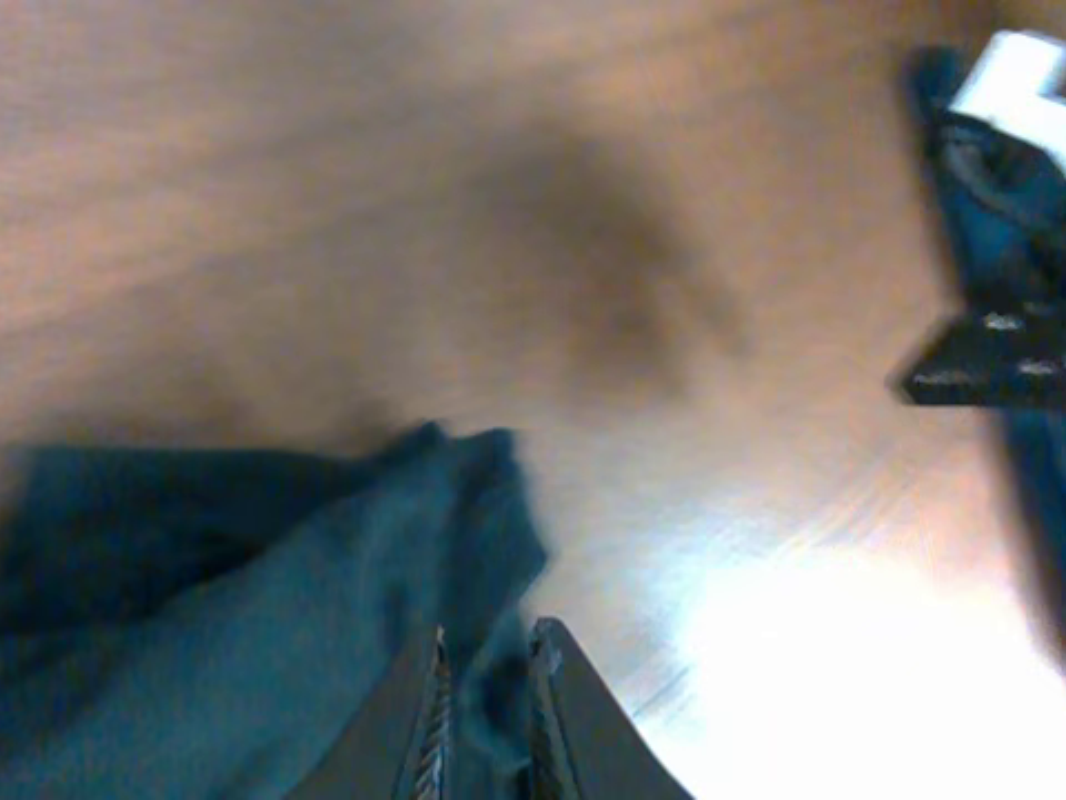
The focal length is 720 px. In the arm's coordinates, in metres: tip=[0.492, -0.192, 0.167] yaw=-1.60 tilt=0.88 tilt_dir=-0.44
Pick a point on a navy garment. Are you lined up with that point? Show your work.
Navy garment: at (209, 596)
Where the gripper would land if it went straight down: (272, 647)
Gap right in the picture: about -0.022 m
Gap up in the picture: about 0.015 m
Picture right, in the arm's axes = (cos(yaw), sin(yaw)) = (cos(-1.60), sin(-1.60)) = (-0.029, -1.000)
Picture up, in the arm's axes = (-sin(yaw), cos(yaw)) = (1.000, -0.029)
Move = gap right * picture right + gap up * picture up = -0.022 * (-0.029, -1.000) + 0.015 * (1.000, -0.029) = (0.016, 0.022) m
Goal = tip + move = (0.492, -0.192) + (0.016, 0.022) = (0.508, -0.170) m
Length of the move = sqrt(0.016^2 + 0.022^2) = 0.027 m
Lined up (within 0.02 m)? 0.027 >= 0.02, so no
